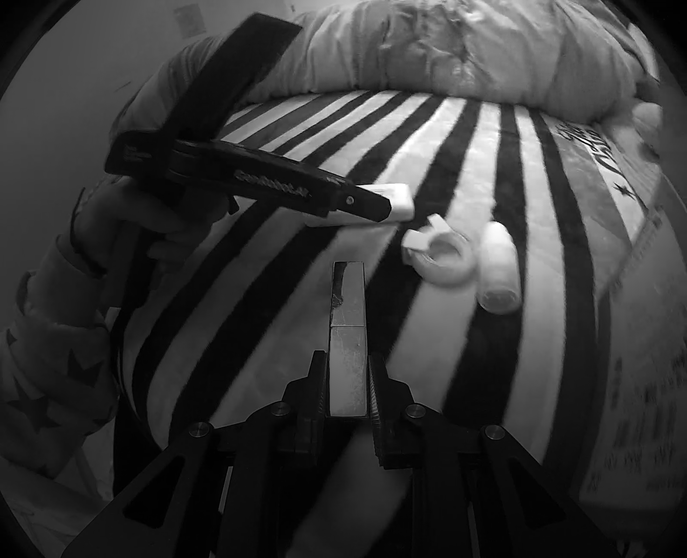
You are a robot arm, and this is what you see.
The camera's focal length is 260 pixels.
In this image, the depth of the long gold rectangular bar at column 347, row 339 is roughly 12.5 centimetres.
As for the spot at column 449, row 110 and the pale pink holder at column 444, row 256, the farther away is the spot at column 449, row 110.
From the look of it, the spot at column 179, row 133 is 8.9 centimetres from the camera.
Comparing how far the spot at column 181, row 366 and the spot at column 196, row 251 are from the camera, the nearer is the spot at column 181, row 366.
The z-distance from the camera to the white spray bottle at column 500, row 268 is 12.9 centimetres.
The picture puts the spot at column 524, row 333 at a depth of 12.2 centimetres.
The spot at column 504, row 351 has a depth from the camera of 12.0 centimetres.
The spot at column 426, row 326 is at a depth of 13.7 centimetres.
